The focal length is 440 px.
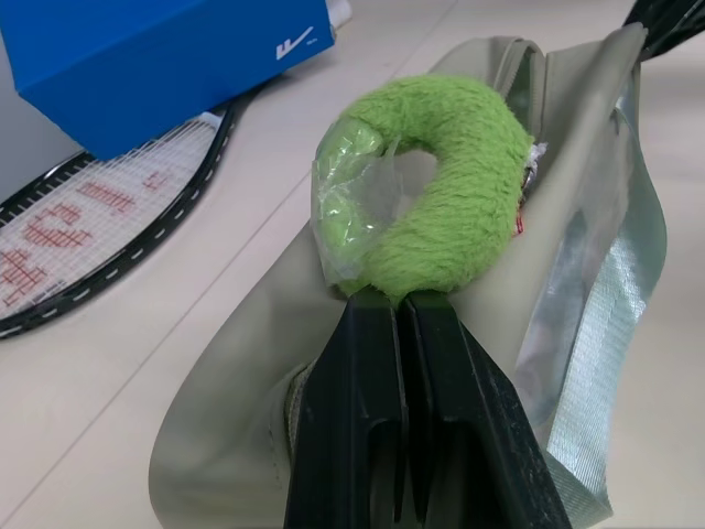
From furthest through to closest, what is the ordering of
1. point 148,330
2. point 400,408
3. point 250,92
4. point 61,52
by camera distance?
point 250,92 → point 61,52 → point 148,330 → point 400,408

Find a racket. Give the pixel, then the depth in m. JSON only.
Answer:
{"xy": [104, 226], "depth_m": 0.437}

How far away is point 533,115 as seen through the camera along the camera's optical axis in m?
0.159

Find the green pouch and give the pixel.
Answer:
(584, 288)

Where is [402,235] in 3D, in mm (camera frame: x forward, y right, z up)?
(94, 11, 7)

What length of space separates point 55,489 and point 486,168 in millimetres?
317

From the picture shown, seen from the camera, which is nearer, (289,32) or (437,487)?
(437,487)

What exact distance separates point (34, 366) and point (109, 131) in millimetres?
275

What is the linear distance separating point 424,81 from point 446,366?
3.06 inches

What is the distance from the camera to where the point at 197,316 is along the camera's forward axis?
1.086 ft

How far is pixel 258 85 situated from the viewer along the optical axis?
0.530 metres

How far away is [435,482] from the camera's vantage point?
2.55 inches

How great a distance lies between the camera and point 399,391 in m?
0.064

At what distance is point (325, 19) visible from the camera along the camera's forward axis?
0.502m

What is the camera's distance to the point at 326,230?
0.342 ft

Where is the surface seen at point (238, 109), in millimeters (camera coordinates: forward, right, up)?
(543, -143, 199)

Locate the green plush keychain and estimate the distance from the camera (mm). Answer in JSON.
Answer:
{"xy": [441, 209], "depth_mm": 95}

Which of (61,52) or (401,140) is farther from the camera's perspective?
(61,52)

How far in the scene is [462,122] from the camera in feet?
0.338

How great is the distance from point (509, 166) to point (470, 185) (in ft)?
0.038
